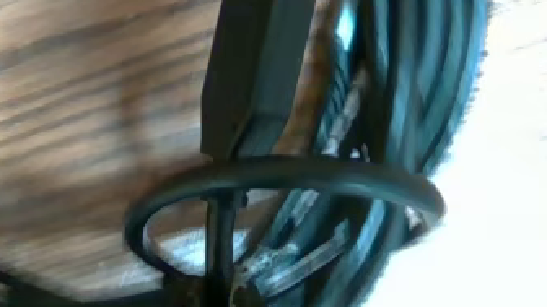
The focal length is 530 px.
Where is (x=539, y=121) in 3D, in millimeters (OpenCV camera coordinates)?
(64, -8, 132)

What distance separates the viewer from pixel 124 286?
142mm

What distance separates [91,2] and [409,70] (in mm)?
69

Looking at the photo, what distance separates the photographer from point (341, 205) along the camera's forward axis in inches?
4.94

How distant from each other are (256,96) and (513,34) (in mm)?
70

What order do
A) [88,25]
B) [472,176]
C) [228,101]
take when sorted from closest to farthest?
1. [228,101]
2. [88,25]
3. [472,176]

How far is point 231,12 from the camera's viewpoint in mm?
89

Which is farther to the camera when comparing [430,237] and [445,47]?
[430,237]

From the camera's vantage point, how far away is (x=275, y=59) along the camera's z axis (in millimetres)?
86

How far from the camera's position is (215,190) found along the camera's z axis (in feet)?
0.31

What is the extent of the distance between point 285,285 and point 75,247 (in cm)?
5.5

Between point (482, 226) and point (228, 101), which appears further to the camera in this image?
point (482, 226)

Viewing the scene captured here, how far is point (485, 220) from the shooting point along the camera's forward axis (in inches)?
5.66

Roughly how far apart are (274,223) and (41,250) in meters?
0.06

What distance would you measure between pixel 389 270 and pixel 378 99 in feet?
0.17

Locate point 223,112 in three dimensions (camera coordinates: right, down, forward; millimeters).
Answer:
(-9, -7, 90)

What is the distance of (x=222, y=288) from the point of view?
0.303ft

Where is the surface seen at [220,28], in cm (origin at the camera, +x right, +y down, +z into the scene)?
(-0.9, -2.2, 9.0)

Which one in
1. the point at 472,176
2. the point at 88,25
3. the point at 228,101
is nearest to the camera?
the point at 228,101

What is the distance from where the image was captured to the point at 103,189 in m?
0.13

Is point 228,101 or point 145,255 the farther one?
point 145,255

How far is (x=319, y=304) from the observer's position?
137 mm
